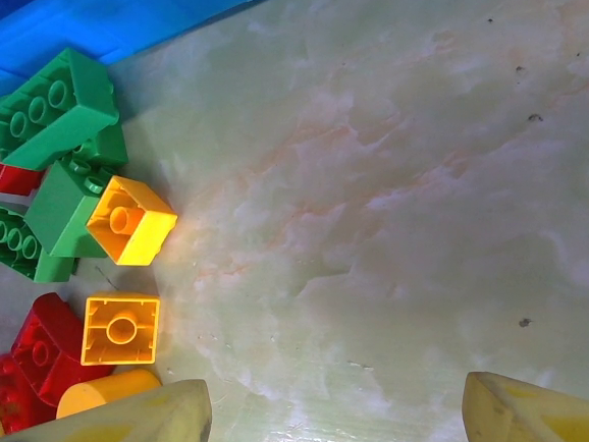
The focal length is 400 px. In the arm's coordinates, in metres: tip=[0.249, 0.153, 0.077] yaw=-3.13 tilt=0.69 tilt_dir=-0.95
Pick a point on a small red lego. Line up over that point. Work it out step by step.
Small red lego: pixel (46, 350)
Spot straight below the gripper: (409, 350)
Gap right in the picture: about -0.187 m
Gap up in the picture: about -0.005 m
Picture right, in the arm's axes = (cos(yaw), sin(yaw)) = (cos(-3.13), sin(-3.13)) = (-1.000, -0.012)
Picture up, in the arm's axes = (-sin(yaw), cos(yaw)) = (0.012, -1.000)
Move = gap right * picture right + gap up * picture up = -0.187 * (-1.000, -0.012) + (-0.005) * (0.012, -1.000) = (0.187, 0.007) m
Goal = tip + move = (0.249, 0.153) + (0.187, 0.007) = (0.436, 0.160) m
Length of the move = sqrt(0.187^2 + 0.007^2) = 0.187 m
Lined up already (within 0.02 m)? 0.187 >= 0.02, so no
